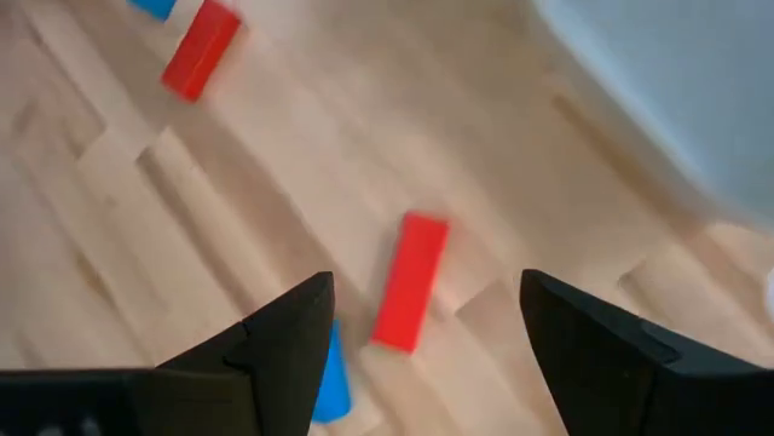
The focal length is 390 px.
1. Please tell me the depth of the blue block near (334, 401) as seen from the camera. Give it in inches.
10.1in.
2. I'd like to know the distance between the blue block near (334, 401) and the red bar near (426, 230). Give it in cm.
12.7cm.
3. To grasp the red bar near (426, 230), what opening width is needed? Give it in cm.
2.8cm.
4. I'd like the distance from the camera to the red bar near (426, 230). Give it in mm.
254mm.
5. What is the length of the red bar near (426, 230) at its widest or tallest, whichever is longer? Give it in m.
0.088m.
